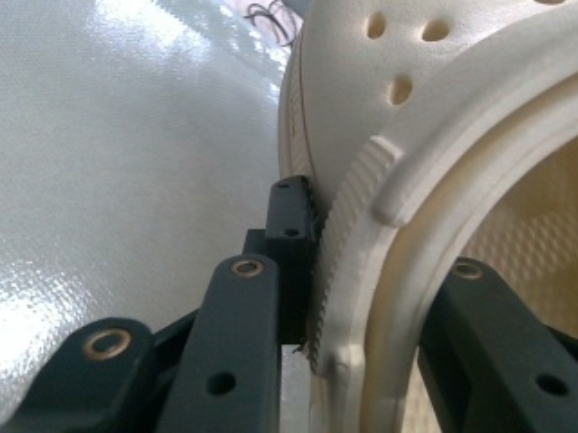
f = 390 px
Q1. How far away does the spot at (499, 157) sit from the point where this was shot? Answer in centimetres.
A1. Close to 6.3cm.

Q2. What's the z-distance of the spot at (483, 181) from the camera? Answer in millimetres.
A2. Somewhere near 63mm.

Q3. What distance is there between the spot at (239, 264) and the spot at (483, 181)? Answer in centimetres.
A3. It comes to 4.8cm.

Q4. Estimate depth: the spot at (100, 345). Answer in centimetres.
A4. Its depth is about 6.2cm.

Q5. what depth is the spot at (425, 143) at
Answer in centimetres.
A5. Roughly 6.0cm from the viewpoint.

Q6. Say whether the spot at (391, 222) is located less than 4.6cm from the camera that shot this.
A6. No.

